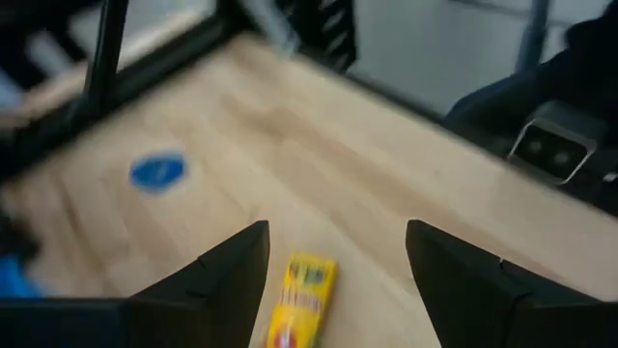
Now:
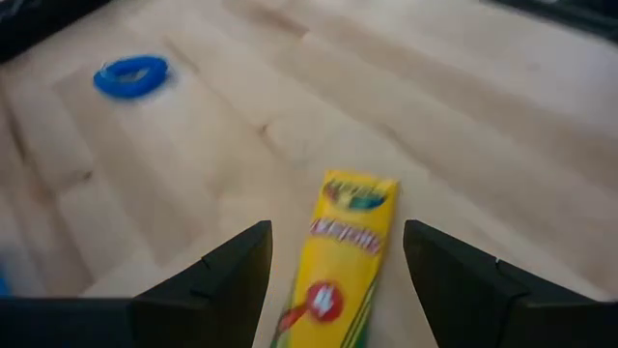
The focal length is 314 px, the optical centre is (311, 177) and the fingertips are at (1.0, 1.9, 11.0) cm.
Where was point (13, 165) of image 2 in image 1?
[67, 235]
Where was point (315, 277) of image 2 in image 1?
[281, 330]
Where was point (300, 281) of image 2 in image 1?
[271, 332]
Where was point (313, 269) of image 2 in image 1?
[280, 324]
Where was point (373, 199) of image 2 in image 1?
[319, 276]
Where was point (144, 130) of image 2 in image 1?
[166, 215]
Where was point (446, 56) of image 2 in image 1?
[382, 161]
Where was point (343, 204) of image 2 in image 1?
[300, 280]
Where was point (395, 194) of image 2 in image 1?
[334, 272]
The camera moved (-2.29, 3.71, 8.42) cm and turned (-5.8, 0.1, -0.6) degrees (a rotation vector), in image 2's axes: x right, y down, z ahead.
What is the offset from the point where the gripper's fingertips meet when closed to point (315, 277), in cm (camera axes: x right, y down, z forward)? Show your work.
Same point in image 1: (281, 330)
Lens distortion: small
Without the rotation = (281, 330) rotated by (5.8, -0.1, 0.6) degrees = (280, 292)
Disparity in x = 280 − 315 = -35 px
Pixels from centre = 280 − 311 = -31 px
Depth = (focal length × move right − pixels from centre × move ahead) / disparity = (314 × (-2.29) − (-31) × 8.42) / (-35) = (-719.06 − (-261.02)) / (-35) = -458.04 / (-35) = 13.1 cm
Right of the camera = (x − centre x) × depth / focal length = (315 − 311) × 13.1 / 314 = 0.2 cm
Down from the camera = (y − centre y) × depth / focal length = (277 − 177) × 13.1 / 314 = 4.2 cm
From the fingertips = (right, down, depth) − fingertips = (0.2, 4.2, 13.1) − (1.0, 1.9, 11.0) = (-0.8, 2.3, 2.1) cm
Between the fingers? no
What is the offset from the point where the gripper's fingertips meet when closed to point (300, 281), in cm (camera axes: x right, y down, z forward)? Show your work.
Same point in image 1: (271, 332)
Lens distortion: small
Without the rotation = (271, 332) rotated by (5.8, -0.1, 0.6) degrees = (271, 294)
Disparity in x = 271 − 300 = -29 px
Pixels from centre = 271 − 311 = -40 px
Depth = (focal length × move right − pixels from centre × move ahead) / disparity = (314 × (-2.29) − (-40) × 8.42) / (-29) = (-719.06 − (-336.8)) / (-29) = -382.26 / (-29) = 13.2 cm
Right of the camera = (x − centre x) × depth / focal length = (300 − 311) × 13.2 / 314 = -0.5 cm
Down from the camera = (y − centre y) × depth / focal length = (281 − 177) × 13.2 / 314 = 4.4 cm
From the fingertips = (right, down, depth) − fingertips = (-0.5, 4.4, 13.2) − (1.0, 1.9, 11.0) = (-1.5, 2.5, 2.2) cm
Between the fingers? no
